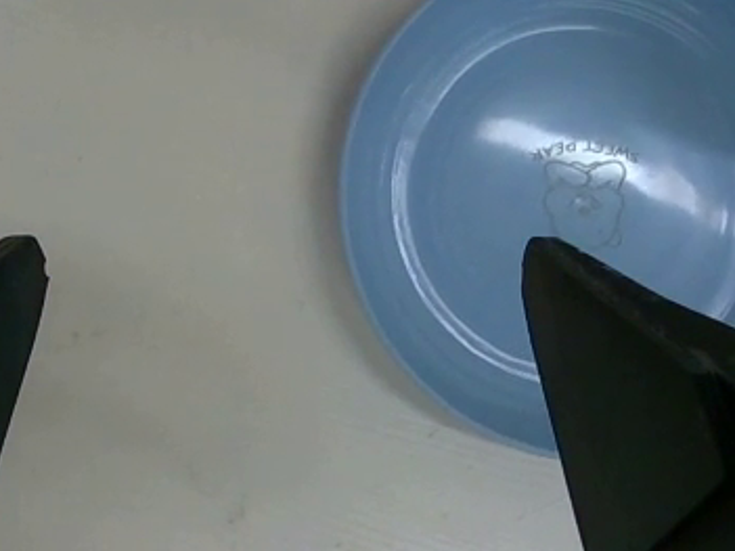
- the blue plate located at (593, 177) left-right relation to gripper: right
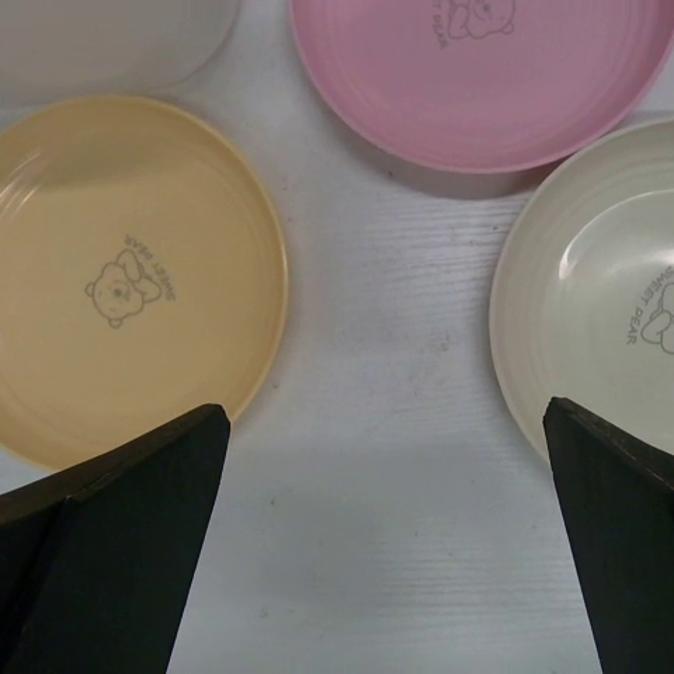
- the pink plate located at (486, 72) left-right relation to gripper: right
